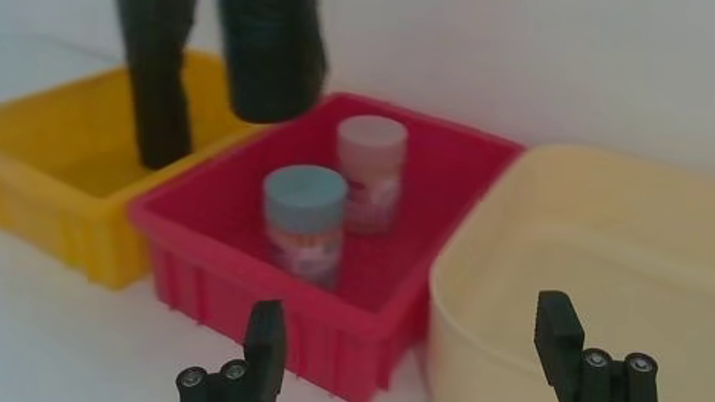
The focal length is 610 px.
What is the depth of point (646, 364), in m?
0.144
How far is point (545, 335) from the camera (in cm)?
16.2
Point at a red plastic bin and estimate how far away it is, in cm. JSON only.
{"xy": [349, 332], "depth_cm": 29.8}
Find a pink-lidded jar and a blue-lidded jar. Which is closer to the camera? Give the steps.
Pink-lidded jar: pixel (370, 140), depth: about 42.7 cm
Blue-lidded jar: pixel (306, 197), depth: about 36.0 cm
Comparison: 36.0 < 42.7
Answer: blue-lidded jar
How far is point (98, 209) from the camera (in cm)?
35.4
